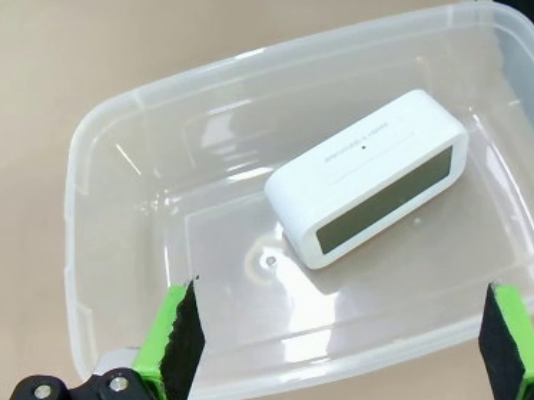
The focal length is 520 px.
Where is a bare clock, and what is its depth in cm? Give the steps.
Position in the image: (368, 174)
Edge pixels: (284, 228), (459, 123)
Apparent size = √((459 - 284)² + (228 - 123)²) = 204 px
Real size ≈ 13.2 cm
Depth = focal length × real size / apparent size = 520 × 13.2 / 204 = 33.6 cm
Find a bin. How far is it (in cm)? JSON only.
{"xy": [186, 267], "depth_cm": 37.7}
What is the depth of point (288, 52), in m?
0.346
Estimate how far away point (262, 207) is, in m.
0.398
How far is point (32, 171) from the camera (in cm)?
44.9
